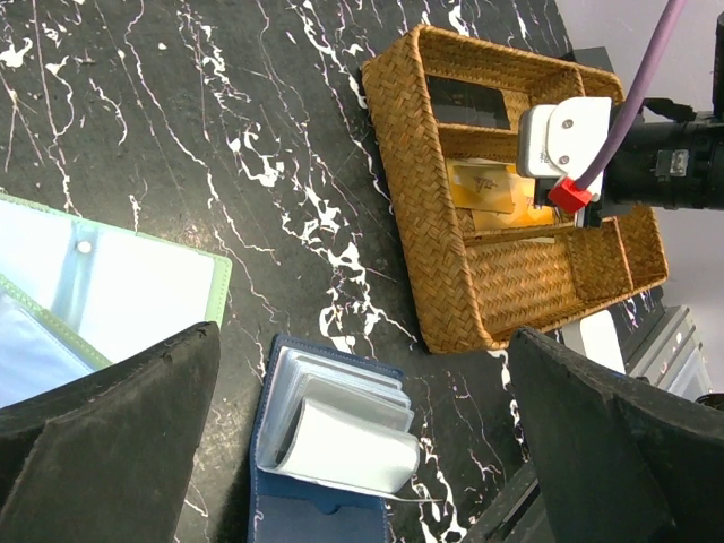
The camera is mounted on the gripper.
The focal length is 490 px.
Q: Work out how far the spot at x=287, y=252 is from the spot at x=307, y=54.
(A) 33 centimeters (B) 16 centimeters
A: B
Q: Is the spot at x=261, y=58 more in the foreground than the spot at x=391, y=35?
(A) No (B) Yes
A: B
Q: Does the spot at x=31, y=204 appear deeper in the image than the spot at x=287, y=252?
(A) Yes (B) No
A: B
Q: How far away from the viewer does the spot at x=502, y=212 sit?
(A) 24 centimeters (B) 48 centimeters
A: B
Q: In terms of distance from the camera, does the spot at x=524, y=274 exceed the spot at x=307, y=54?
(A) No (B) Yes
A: B
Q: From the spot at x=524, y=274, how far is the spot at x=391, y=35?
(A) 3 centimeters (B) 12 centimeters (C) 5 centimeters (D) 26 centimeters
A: D
